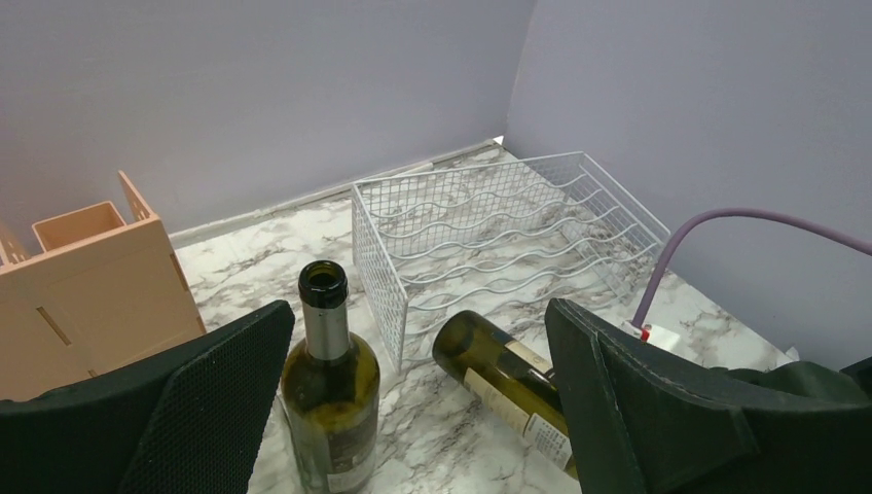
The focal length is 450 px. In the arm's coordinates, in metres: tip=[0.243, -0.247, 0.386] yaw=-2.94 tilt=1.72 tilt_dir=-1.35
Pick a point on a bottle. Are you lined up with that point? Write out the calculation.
Bottle: at (331, 375)
Going straight down, the gripper lands: below the picture
Offset right in the picture ≈ -0.047 m
Offset up in the picture ≈ 0.077 m
Picture right, in the arm's axes = (cos(yaw), sin(yaw)) = (cos(-2.94), sin(-2.94)) = (-0.980, -0.200)
Picture up, in the arm's axes = (-sin(yaw), cos(yaw)) = (0.200, -0.980)
Move = offset right × picture right + offset up × picture up = -0.047 × (-0.980, -0.200) + 0.077 × (0.200, -0.980) = (0.061, -0.066) m
New position = tip + move = (0.243, -0.247) + (0.061, -0.066) = (0.304, -0.313) m
Length of the move = √(0.061² + (-0.066)²) = 0.090 m
Lined up (within 0.02 m)? 0.090 ≥ 0.02, so no
